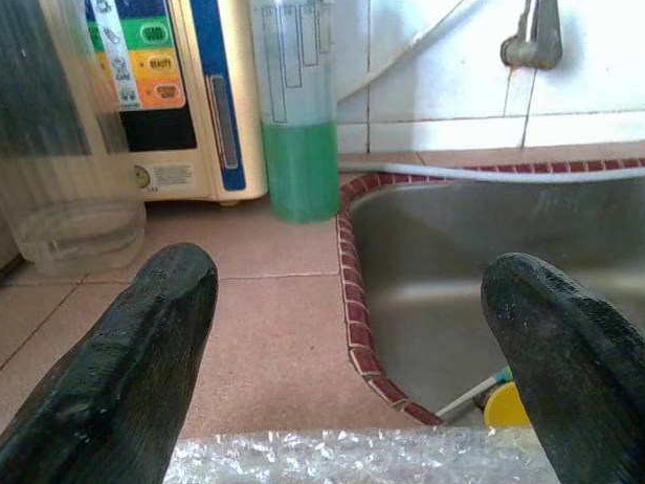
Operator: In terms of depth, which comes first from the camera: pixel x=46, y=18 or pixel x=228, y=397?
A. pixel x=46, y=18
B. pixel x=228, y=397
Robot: B.
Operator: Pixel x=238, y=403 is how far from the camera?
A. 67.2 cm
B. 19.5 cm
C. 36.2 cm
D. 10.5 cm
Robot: B.
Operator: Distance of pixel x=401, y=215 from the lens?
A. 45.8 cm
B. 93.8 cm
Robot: A.
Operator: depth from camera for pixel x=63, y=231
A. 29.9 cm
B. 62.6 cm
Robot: A.
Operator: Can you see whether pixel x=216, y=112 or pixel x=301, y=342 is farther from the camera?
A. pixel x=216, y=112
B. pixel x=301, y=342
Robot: A.
